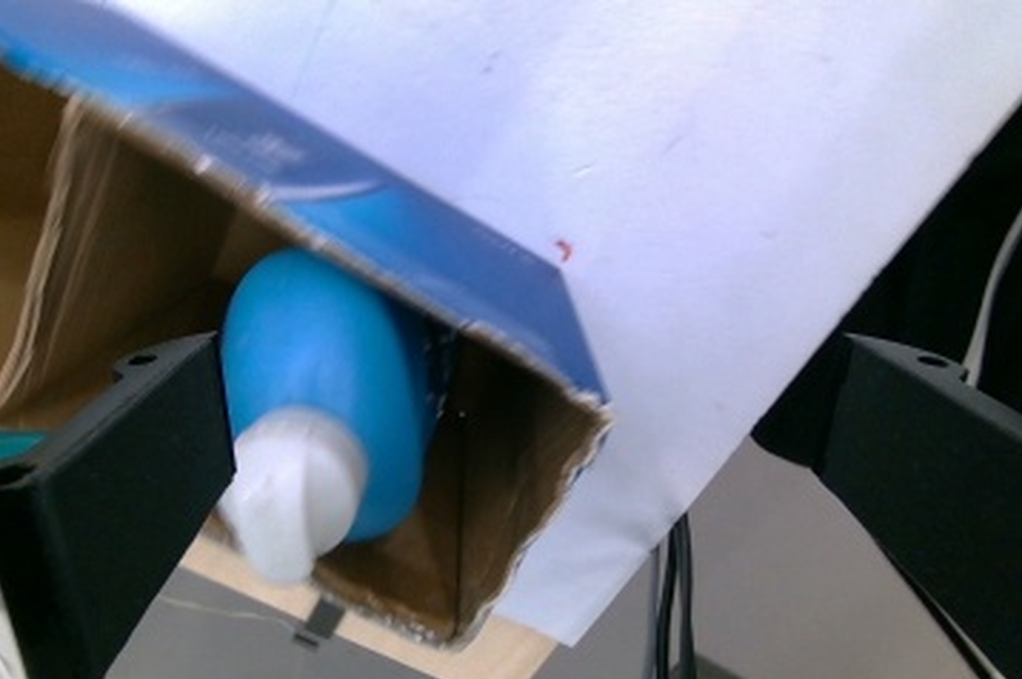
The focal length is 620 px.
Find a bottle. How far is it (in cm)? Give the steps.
Location: (332, 392)
Edge pixels: (328, 550), (332, 267)
Apparent size = √((332 − 328)² + (550 − 267)²) = 283 px
Physical size ≈ 7.1 cm
Depth = focal length × physical size ÷ apparent size = 620 × 7.1 ÷ 283 = 15.6 cm
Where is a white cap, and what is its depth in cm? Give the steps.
Location: (289, 503)
Edge pixels: (270, 580), (313, 409)
Apparent size = √((313 − 270)² + (580 − 409)²) = 176 px
Physical size ≈ 3.9 cm
Depth = focal length × physical size ÷ apparent size = 620 × 3.9 ÷ 176 = 13.7 cm
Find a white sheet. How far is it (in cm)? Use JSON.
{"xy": [732, 141], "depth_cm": 29.1}
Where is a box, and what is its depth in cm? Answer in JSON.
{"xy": [87, 178], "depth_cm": 15.2}
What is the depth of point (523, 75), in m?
0.28
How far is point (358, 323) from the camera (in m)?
0.16
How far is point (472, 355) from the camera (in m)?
0.32
